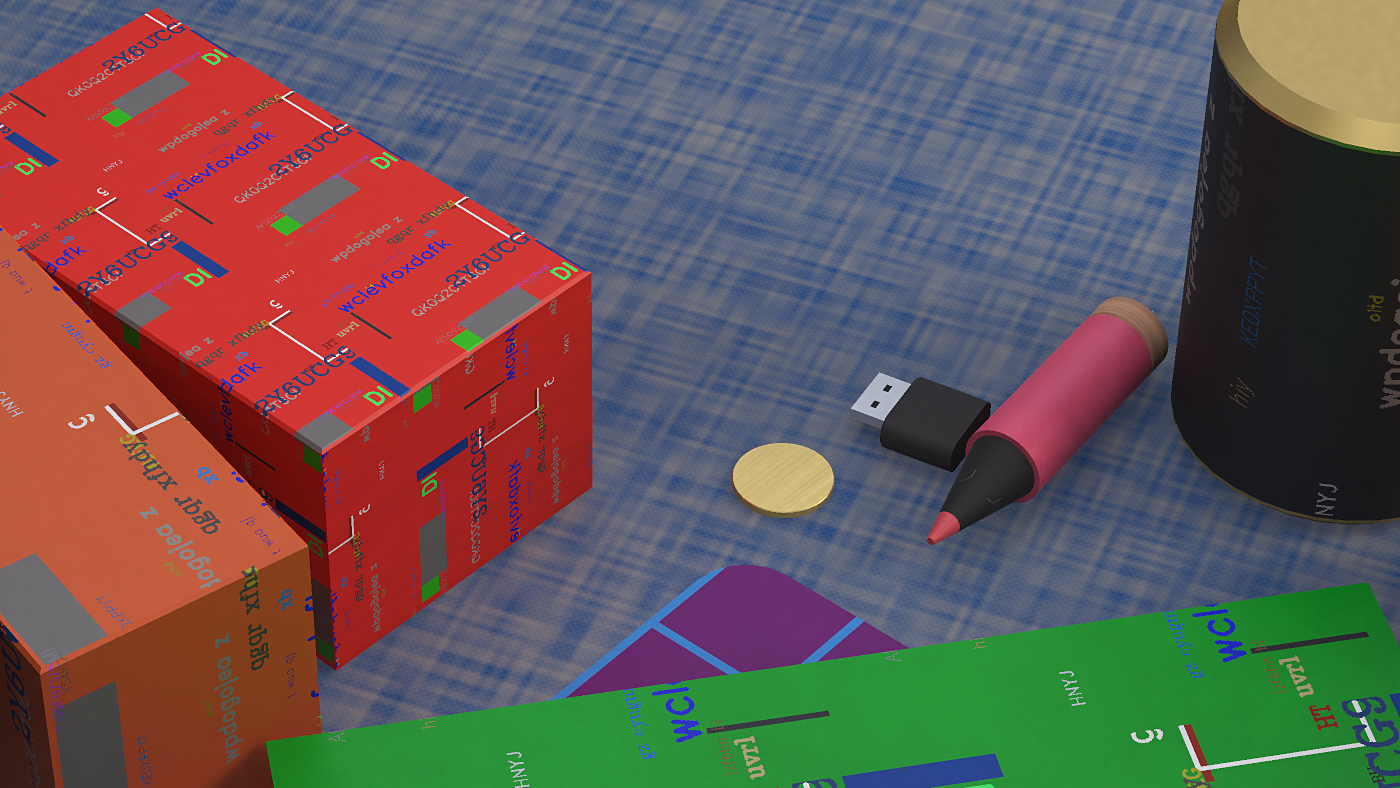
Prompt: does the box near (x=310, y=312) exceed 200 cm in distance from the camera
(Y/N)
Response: N

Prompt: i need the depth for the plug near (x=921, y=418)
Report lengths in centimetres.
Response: 88.3 cm

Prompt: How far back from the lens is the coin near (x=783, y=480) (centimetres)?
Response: 87.7 cm

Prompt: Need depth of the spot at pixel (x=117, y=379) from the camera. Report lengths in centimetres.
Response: 79.2 cm

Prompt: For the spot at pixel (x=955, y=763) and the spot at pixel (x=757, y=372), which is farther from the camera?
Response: The spot at pixel (x=757, y=372)

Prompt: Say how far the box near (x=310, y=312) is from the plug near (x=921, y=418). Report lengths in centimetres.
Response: 14.4 cm

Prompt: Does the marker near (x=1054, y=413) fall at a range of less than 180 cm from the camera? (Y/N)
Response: Y

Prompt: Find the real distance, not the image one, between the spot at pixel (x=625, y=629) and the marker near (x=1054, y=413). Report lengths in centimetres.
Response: 10.7 cm

